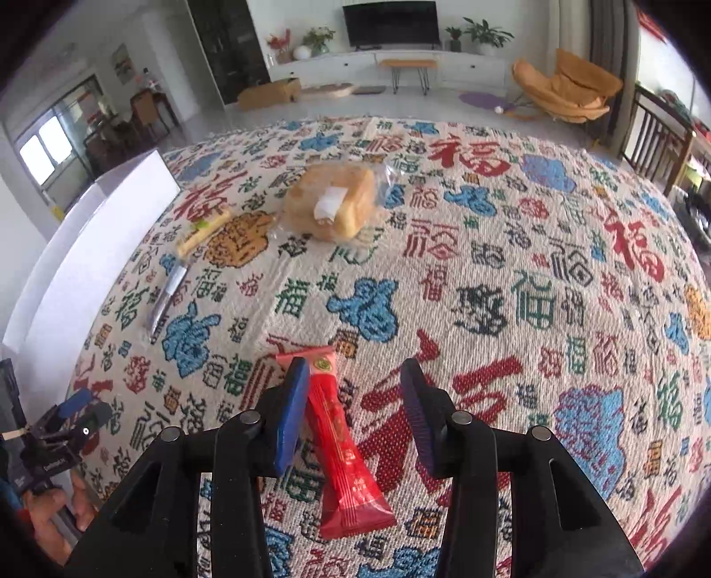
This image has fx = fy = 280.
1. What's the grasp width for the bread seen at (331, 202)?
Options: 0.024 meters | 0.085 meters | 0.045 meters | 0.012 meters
0.085 meters
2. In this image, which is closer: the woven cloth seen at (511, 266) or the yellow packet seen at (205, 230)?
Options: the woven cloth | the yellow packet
the woven cloth
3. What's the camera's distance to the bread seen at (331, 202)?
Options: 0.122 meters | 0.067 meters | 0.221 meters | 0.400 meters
0.221 meters
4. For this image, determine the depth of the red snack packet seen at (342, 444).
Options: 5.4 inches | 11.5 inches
5.4 inches
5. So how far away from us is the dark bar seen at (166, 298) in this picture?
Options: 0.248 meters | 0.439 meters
0.248 meters
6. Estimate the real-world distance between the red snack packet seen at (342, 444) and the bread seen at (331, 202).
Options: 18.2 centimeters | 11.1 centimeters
18.2 centimeters
